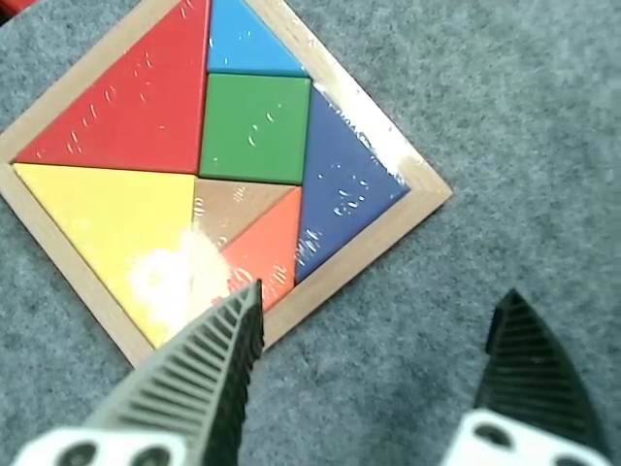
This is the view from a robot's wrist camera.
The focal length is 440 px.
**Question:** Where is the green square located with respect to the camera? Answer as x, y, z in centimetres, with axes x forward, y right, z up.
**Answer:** (18.9, -2.0, 5.0)

